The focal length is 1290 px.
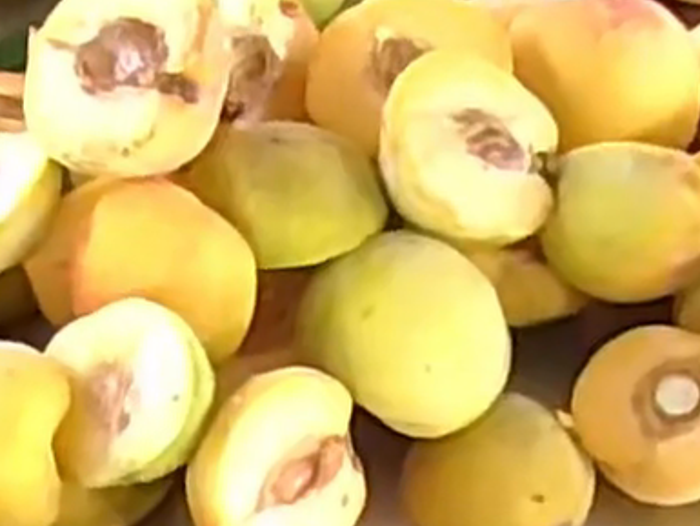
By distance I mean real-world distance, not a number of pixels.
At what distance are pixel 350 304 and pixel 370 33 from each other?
0.399 ft

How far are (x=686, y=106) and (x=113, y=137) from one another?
0.667 ft

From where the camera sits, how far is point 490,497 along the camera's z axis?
1.273 feet

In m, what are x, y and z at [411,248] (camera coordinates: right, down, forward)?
(0.018, -0.004, 0.400)

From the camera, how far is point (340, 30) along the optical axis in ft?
1.53

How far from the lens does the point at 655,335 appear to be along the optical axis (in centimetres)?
41.7

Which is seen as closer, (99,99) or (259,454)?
(259,454)

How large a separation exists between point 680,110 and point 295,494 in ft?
0.66

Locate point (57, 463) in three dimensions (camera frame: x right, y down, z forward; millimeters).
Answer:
(-82, 56, 355)

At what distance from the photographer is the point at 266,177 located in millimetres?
397

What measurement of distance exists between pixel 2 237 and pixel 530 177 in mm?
165

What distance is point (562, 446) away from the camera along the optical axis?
39.9 cm

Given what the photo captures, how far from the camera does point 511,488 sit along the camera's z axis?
385mm

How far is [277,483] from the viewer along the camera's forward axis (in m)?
0.36

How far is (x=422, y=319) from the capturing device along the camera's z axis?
385 millimetres

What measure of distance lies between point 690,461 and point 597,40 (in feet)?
0.49

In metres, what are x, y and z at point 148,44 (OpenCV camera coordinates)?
(-0.062, -0.066, 0.396)

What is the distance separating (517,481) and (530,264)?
0.282 feet

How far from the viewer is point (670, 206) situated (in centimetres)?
40.5
